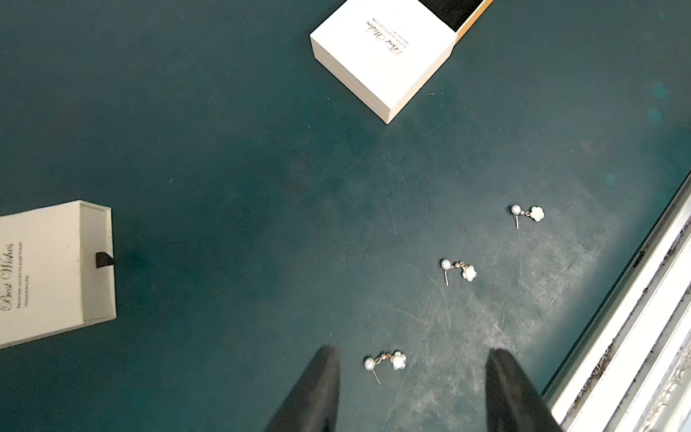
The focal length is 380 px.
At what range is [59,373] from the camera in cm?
32.5

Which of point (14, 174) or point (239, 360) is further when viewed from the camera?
point (14, 174)

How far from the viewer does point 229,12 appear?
14.00 inches

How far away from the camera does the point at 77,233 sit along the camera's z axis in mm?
300

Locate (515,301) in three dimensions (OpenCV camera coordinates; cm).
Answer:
(14.2, 6.6, 30.8)

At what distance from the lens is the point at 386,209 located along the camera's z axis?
325 mm

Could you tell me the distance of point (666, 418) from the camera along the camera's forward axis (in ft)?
0.94

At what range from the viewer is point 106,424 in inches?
12.52

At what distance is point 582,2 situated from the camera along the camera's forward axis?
1.111 feet

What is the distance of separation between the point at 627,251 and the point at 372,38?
28.4 cm

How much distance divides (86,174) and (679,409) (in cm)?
50.5

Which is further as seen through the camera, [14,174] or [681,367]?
[14,174]

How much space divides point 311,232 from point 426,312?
0.364 ft

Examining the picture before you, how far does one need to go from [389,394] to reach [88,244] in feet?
0.78

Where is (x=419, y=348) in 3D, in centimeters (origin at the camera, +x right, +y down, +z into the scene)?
(6.0, 9.5, 31.0)

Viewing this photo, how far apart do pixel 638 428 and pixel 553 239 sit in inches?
5.81

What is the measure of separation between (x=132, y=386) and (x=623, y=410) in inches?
14.53

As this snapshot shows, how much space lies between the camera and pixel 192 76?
1.144 feet

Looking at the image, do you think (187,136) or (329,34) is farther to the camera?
(187,136)

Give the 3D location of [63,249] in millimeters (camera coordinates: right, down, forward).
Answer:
(-183, 17, 299)

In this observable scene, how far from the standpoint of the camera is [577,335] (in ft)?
0.99
